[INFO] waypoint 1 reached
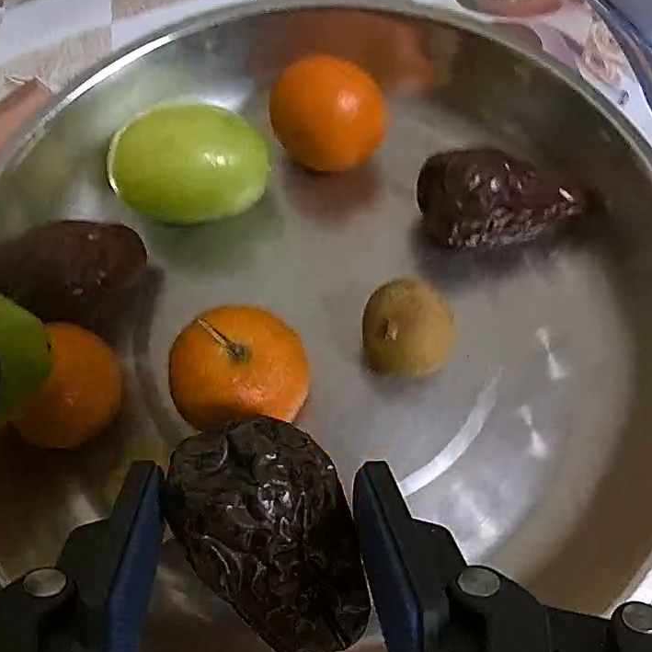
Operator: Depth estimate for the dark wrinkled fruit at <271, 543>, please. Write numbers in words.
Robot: Ten centimetres.
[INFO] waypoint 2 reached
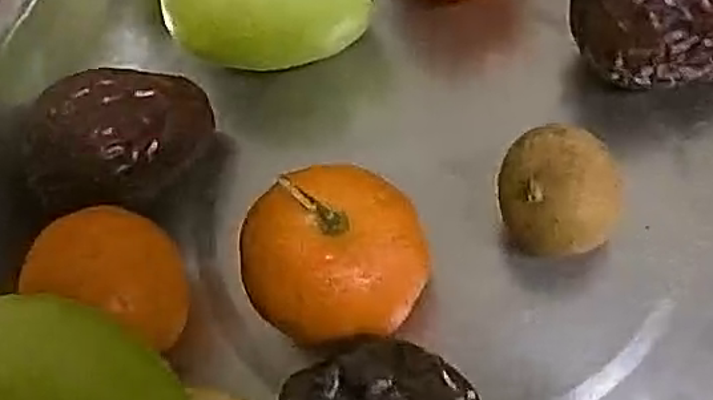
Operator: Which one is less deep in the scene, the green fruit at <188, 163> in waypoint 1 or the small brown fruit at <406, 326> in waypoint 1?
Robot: The small brown fruit.
